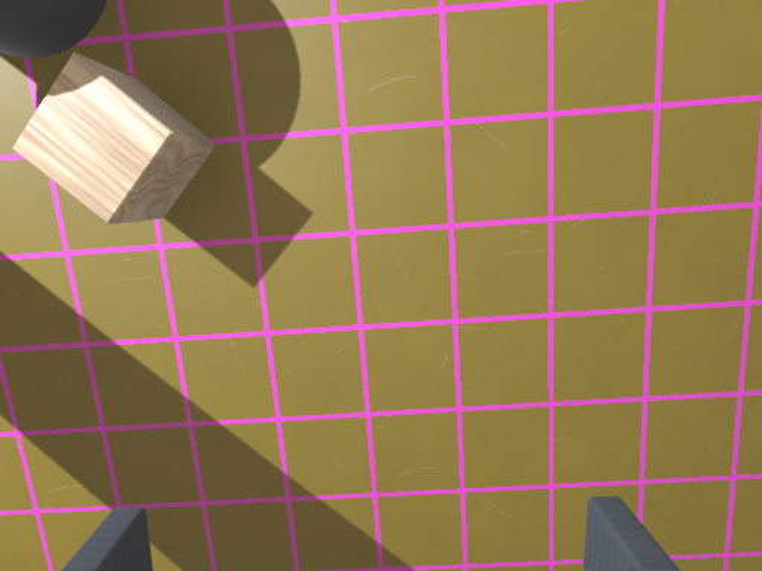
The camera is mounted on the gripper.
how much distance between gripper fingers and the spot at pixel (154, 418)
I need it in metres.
0.183
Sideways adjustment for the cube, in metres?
0.099 left
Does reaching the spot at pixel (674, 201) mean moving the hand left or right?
right
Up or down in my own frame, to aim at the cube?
up
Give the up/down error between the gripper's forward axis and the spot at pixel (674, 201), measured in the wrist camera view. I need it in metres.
0.080 up
